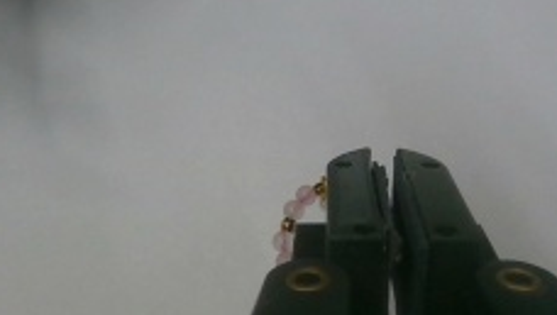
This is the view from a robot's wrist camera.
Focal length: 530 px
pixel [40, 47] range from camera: 0.242 m
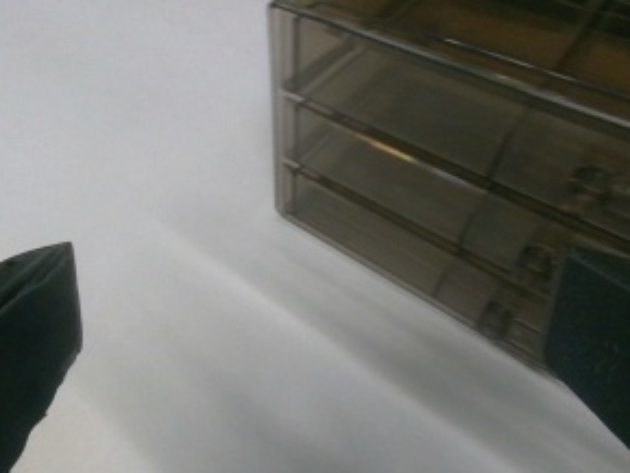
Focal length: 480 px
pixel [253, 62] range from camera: 0.307 m
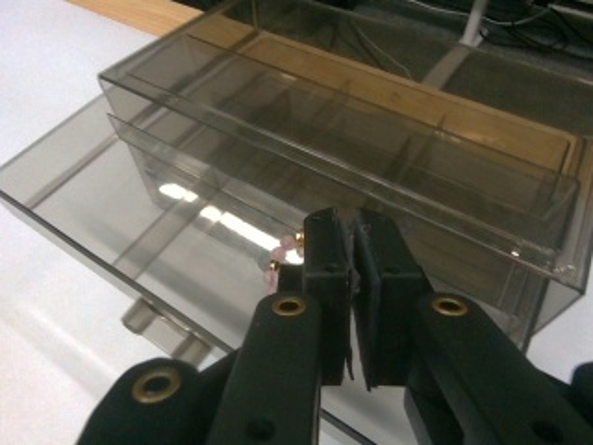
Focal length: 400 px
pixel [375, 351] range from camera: 0.078 m
